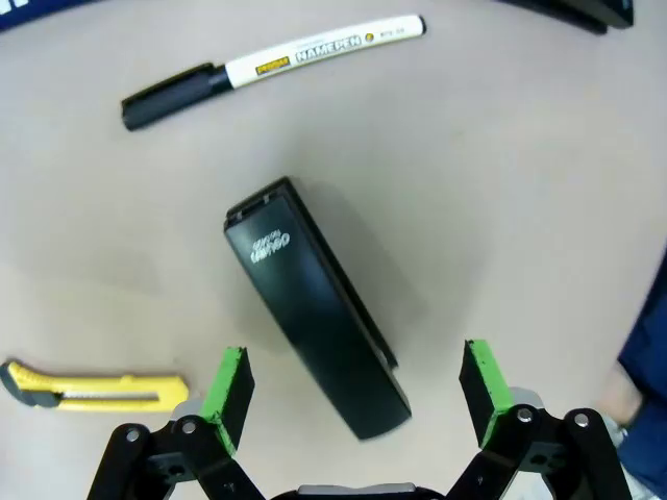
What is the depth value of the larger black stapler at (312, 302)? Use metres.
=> The depth is 0.142 metres.
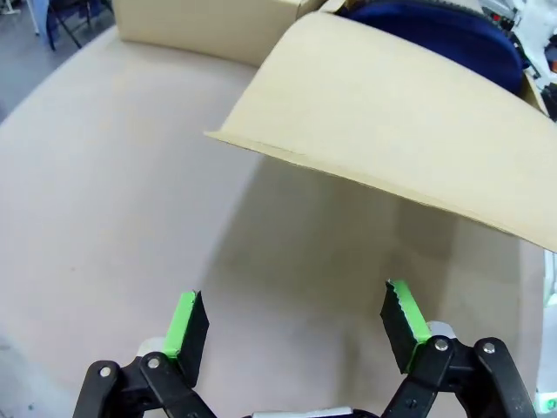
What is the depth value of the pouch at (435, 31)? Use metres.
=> The depth is 0.258 metres.
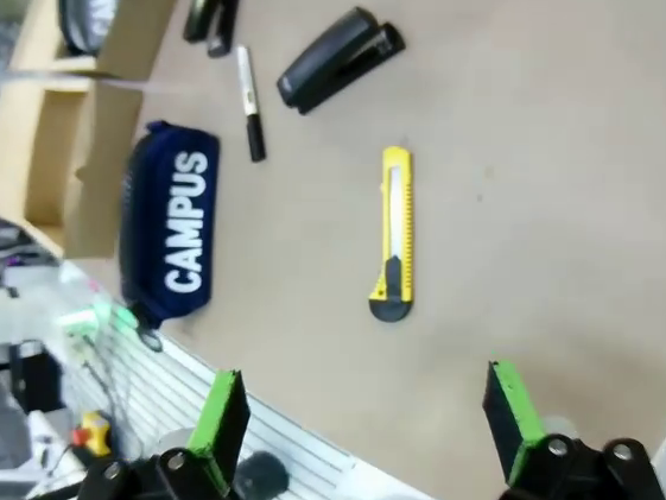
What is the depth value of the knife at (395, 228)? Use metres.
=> The depth is 0.360 metres.
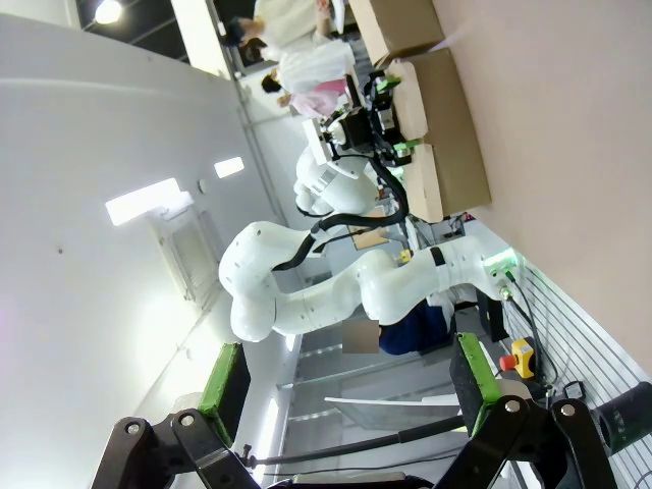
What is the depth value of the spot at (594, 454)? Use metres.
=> The depth is 0.069 metres.
